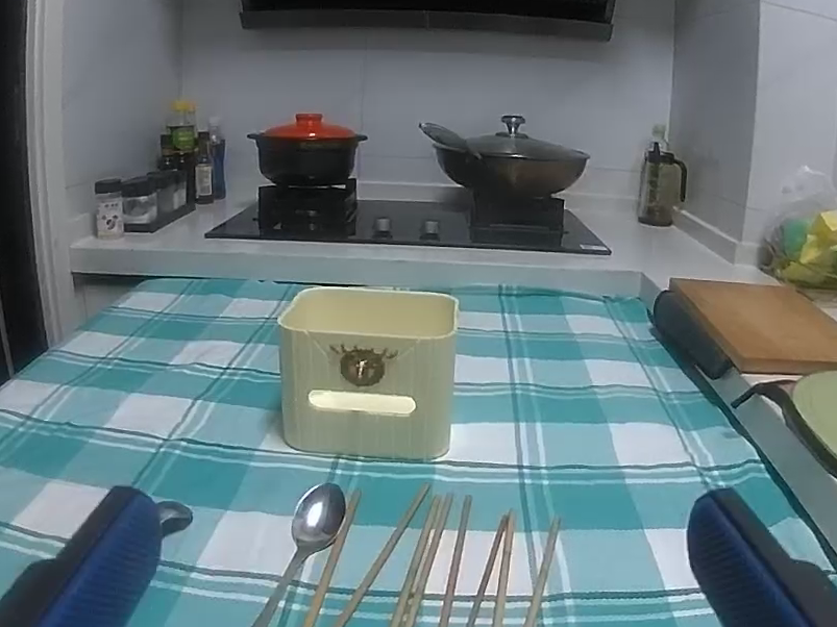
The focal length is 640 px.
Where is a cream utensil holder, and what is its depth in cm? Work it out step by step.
Position in the image: (365, 358)
Edge pixels: (281, 367), (453, 377)
Size in pixels = √((453 − 281)² + (377 − 367)²) = 172 px
Real size ≈ 15.4 cm
Distance = focal length × real size ÷ size in pixels = 640 × 15.4 ÷ 172 = 57.3 cm
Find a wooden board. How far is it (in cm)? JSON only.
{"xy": [770, 329], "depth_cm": 71.5}
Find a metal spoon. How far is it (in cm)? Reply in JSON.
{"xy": [318, 513], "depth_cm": 47.1}
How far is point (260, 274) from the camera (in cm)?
106.2
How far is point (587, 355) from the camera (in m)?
0.830
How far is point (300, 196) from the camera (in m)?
1.290
